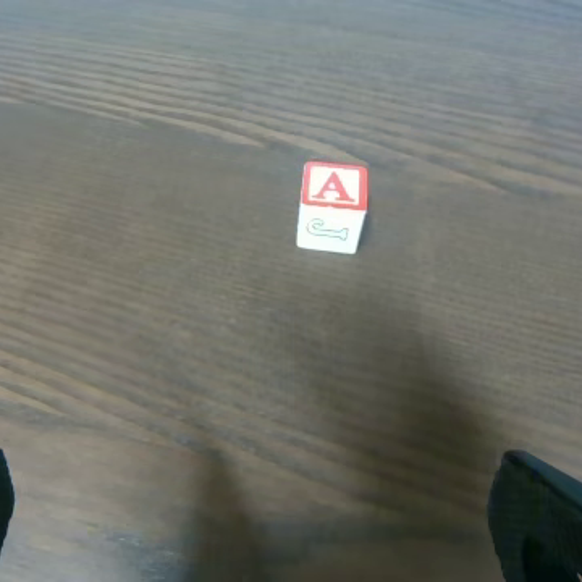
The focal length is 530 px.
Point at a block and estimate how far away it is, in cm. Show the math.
Pixel: (333, 193)
Edge pixels: (328, 251), (338, 163)
Apparent size = √((338 - 328)² + (251 - 163)²) = 89 px
Actual size ≈ 4.2 cm
Depth = focal length · actual size / apparent size = 530 · 4.2 / 89 = 25.0 cm
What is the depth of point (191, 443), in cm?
20.6
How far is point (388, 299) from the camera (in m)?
0.244
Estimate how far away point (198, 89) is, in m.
0.341
